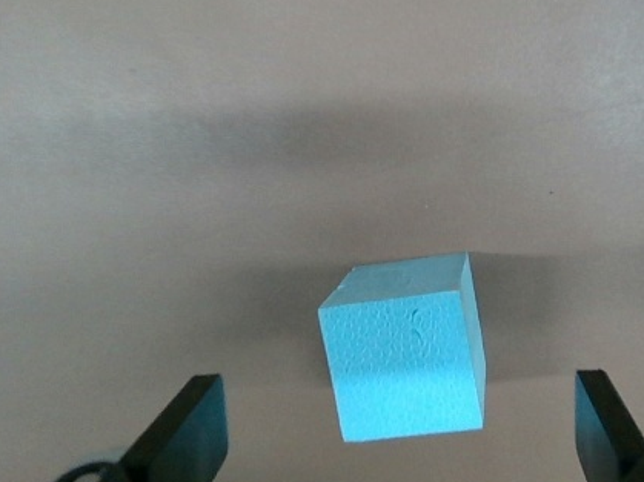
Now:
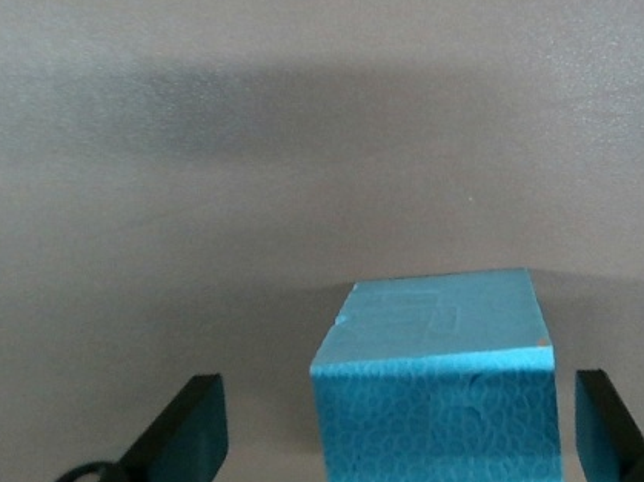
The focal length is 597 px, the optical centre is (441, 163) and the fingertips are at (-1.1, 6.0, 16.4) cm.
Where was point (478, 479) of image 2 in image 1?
[420, 374]
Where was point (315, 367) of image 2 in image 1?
[321, 309]
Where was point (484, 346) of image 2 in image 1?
[420, 292]
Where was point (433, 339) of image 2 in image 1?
[393, 291]
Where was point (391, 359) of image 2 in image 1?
[365, 302]
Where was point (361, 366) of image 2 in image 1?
[348, 307]
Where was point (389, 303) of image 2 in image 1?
[372, 276]
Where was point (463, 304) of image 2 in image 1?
[417, 273]
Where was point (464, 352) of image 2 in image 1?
[408, 296]
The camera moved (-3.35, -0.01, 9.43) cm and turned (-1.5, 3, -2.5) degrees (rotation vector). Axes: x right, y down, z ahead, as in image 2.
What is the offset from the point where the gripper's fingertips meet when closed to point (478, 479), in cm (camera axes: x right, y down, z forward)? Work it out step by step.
Same point in image 1: (420, 374)
Lens distortion: small
With the camera's turn undone = (420, 374) rotated by (1.5, -3, 2.5) degrees = (380, 356)
Shift in y = 356 - 479 = -123 px
Pixels from centre = 356 - 163 = 193 px
Depth = (focal length * move down - pixels from centre * move ahead) / shift = (597 * (-0.01) - 193 * 9.43) / (-123) = (-5.97 - 1819.99) / (-123) = -1825.96 / (-123) = 14.8 cm
Right of the camera = (x - centre x) * depth / focal length = (478 - 441) * 14.8 / 597 = 0.9 cm
Down from the camera = (y - centre y) * depth / focal length = (479 - 163) * 14.8 / 597 = 7.8 cm
Offset = (right, down, depth) - fingertips = (0.9, 7.8, 14.8) - (-1.1, 6.0, 16.4) = (2.0, 1.8, -1.6) cm
If I closed now, would that point be between the fingertips? no
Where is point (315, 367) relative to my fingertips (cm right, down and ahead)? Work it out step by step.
Same point in image 1: (321, 309)
Lens distortion: small
With the camera's turn undone = (321, 309) rotated by (1.5, -3, 2.5) degrees = (283, 288)
Shift in y = 288 - 367 = -79 px
Pixels from centre = 288 - 163 = 125 px
Depth = (focal length * move down - pixels from centre * move ahead) / shift = (597 * (-0.01) - 125 * 9.43) / (-79) = (-5.97 - 1178.75) / (-79) = -1184.72 / (-79) = 15.0 cm
Right of the camera = (x - centre x) * depth / focal length = (315 - 441) * 15.0 / 597 = -3.2 cm
Down from the camera = (y - centre y) * depth / focal length = (367 - 163) * 15.0 / 597 = 5.1 cm
Offset = (right, down, depth) - fingertips = (-3.2, 5.1, 15.0) - (-1.1, 6.0, 16.4) = (-2.1, -0.9, -1.4) cm
If I closed now, would that point be between the fingertips? maybe
